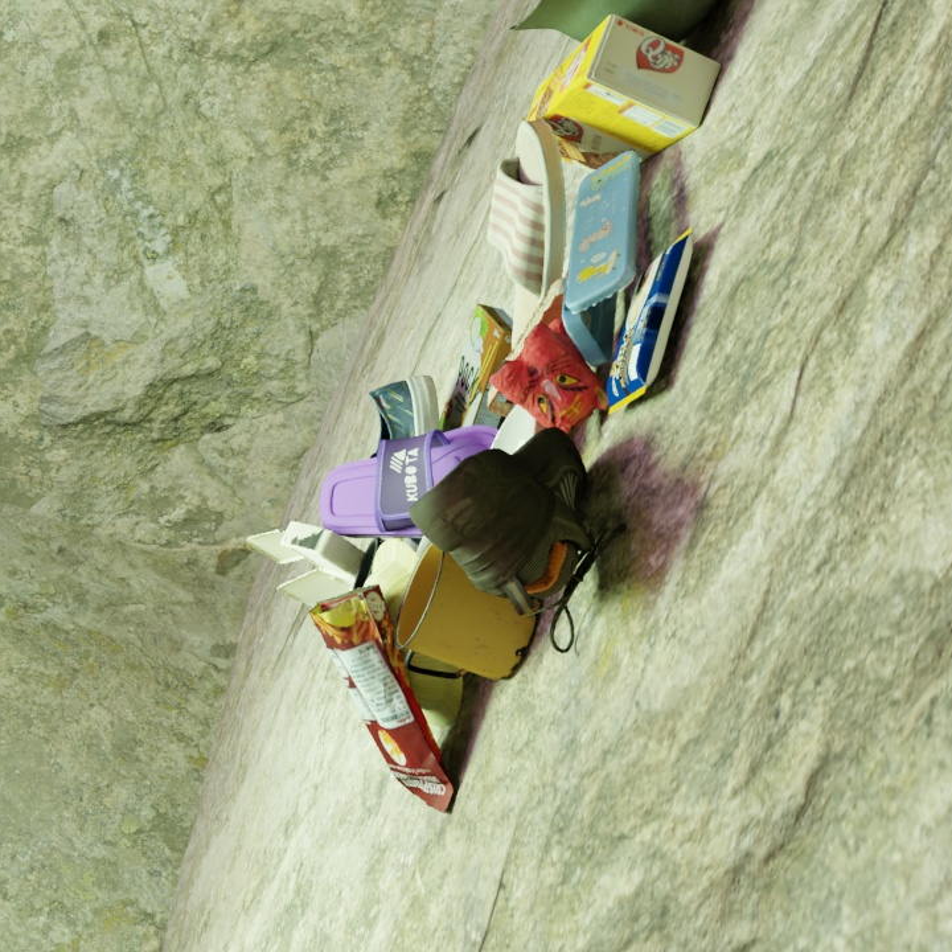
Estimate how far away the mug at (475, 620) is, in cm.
102.7
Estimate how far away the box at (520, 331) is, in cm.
116.3
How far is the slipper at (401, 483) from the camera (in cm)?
127.0
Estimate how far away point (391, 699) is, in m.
1.068
